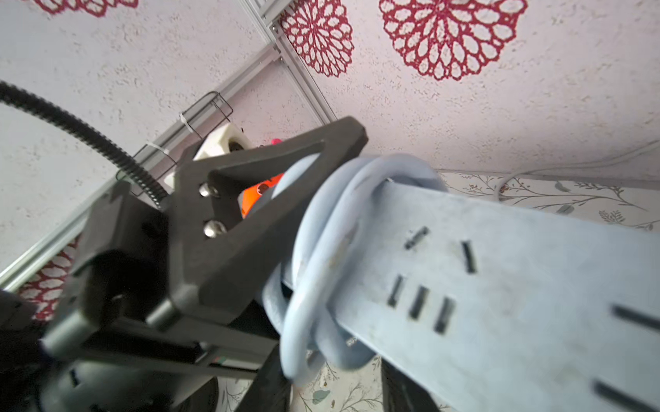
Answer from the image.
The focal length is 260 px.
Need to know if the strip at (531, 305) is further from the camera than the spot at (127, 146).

no

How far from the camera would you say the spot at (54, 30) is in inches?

17.5

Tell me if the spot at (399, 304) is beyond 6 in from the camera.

no

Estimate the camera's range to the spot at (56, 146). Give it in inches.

18.3

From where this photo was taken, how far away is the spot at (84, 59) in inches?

18.4

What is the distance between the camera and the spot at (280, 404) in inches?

2.9

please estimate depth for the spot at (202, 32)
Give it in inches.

21.9

